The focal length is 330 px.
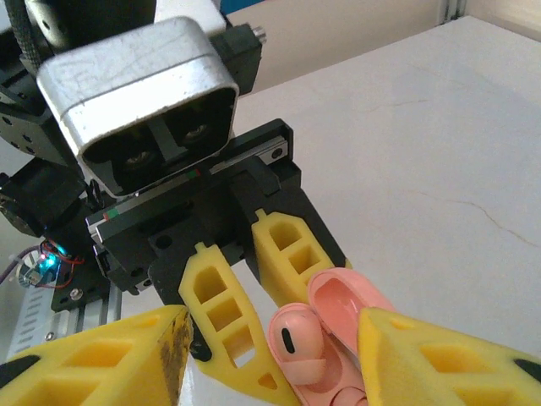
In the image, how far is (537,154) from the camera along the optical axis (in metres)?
0.38

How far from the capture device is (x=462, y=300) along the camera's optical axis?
0.29 m

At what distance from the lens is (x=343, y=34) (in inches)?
26.75

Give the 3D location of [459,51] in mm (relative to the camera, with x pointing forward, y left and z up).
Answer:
(571, -331, 263)

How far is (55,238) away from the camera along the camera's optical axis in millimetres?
400

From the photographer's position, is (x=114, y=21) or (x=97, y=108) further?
(x=114, y=21)

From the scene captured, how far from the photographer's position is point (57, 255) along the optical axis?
0.43 m

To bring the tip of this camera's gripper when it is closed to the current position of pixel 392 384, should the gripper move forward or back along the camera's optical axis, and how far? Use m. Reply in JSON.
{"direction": "back", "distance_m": 0.024}

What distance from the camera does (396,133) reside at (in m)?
0.47

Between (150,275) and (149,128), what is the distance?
0.06 m

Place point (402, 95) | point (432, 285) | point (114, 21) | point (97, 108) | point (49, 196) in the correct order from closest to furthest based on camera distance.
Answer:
1. point (97, 108)
2. point (114, 21)
3. point (432, 285)
4. point (49, 196)
5. point (402, 95)

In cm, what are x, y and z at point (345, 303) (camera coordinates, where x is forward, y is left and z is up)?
(10.6, -2.4, -3.2)

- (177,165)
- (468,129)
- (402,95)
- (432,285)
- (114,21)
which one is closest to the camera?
(177,165)

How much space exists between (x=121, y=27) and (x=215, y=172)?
75 mm

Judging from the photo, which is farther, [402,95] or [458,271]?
[402,95]

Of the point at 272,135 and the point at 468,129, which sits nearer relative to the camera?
the point at 272,135

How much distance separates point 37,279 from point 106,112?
17.29 inches

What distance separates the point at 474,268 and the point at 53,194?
44.3 cm

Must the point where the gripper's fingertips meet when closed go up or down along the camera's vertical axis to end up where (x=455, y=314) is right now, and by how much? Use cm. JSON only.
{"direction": "down", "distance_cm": 6.4}

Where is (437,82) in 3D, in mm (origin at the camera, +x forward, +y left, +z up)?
(523, -267, 191)

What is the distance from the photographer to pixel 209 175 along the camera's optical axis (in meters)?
0.14

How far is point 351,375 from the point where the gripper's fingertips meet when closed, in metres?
0.03

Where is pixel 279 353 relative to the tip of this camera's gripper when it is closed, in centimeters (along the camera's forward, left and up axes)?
(1.2, -0.2, -1.5)

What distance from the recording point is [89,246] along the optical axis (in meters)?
0.42

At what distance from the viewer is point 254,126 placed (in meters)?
0.56

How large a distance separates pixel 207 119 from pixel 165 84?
1.6cm

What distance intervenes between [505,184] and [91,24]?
0.41 meters
